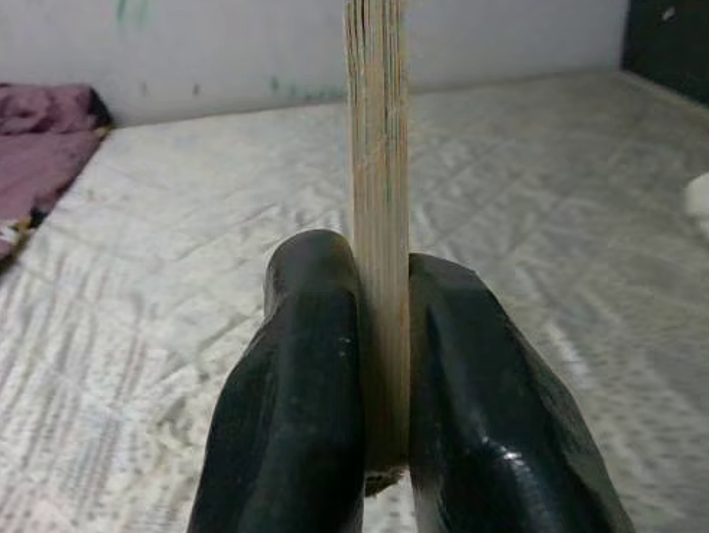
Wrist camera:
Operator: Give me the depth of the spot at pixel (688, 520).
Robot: 47.4 cm
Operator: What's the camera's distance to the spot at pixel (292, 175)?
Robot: 104.3 cm
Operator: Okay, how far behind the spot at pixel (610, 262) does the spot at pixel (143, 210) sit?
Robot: 21.1 cm
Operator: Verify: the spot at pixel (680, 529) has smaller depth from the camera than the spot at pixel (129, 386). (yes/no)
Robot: yes
